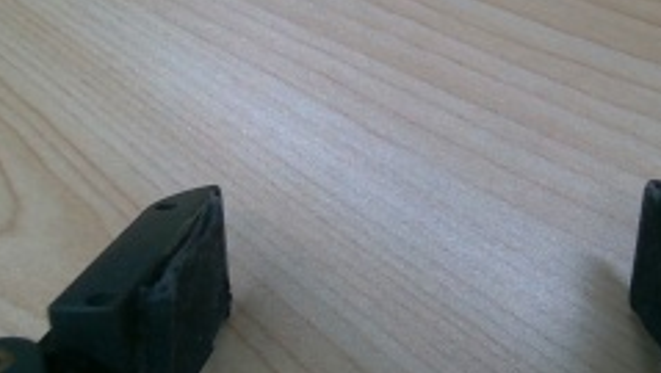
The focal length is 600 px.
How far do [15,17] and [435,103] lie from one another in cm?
10.0

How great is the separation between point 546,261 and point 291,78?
0.07 meters

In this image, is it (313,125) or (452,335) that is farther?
(313,125)

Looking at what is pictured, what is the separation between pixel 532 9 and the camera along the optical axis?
13.6cm

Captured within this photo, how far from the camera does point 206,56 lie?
13.6 cm

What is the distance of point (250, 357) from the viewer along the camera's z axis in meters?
0.10

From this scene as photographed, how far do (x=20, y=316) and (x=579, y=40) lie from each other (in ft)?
0.41

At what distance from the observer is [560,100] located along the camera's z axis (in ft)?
0.40

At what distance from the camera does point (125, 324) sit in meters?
0.06

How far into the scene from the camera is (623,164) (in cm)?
11.4

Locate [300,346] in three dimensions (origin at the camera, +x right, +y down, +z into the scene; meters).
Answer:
(-0.005, 0.027, 0.103)

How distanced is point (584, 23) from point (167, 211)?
0.338ft

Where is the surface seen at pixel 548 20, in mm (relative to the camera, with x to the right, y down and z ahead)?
(51, -38, 134)

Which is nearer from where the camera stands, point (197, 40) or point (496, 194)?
point (496, 194)

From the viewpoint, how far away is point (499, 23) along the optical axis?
13.5 cm

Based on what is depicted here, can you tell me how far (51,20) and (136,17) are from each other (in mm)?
20

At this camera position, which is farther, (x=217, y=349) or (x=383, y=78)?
(x=383, y=78)

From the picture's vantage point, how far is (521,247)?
108 millimetres

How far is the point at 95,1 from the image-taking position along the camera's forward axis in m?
0.15

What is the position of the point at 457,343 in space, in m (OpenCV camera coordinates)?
(0.022, 0.027, 0.100)
